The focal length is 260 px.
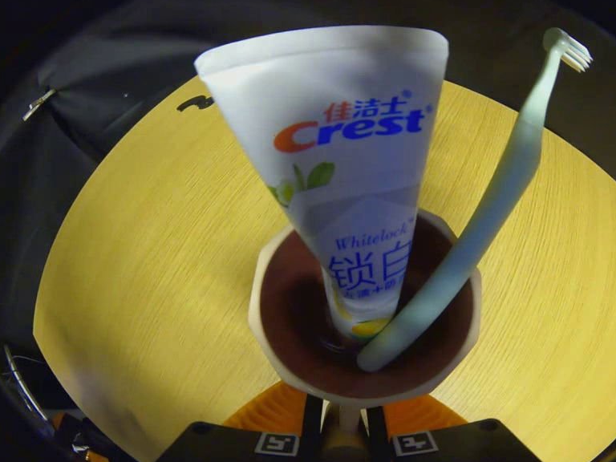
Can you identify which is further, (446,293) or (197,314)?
(197,314)

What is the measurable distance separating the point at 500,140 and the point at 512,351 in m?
0.258

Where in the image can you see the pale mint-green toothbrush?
[492, 197]

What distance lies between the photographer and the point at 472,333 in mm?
65

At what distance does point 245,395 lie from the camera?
178mm

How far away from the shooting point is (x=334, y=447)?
2.42 inches

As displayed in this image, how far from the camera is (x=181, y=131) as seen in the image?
312mm

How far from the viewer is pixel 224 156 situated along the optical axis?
27.3 cm

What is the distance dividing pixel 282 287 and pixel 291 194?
0.172 feet

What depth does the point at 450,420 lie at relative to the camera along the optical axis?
6.0 cm

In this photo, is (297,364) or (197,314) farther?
(197,314)

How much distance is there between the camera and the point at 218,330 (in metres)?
0.204

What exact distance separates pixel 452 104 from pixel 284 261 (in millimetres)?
310

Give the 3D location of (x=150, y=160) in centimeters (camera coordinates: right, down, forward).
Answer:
(-22.7, -11.8, 30.6)

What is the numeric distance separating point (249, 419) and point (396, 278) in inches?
3.33

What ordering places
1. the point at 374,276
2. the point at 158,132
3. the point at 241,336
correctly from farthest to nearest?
the point at 158,132 > the point at 241,336 > the point at 374,276

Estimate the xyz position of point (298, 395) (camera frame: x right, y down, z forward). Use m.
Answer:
(-0.007, 0.081, 0.091)

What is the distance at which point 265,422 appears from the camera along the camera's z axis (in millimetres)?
71
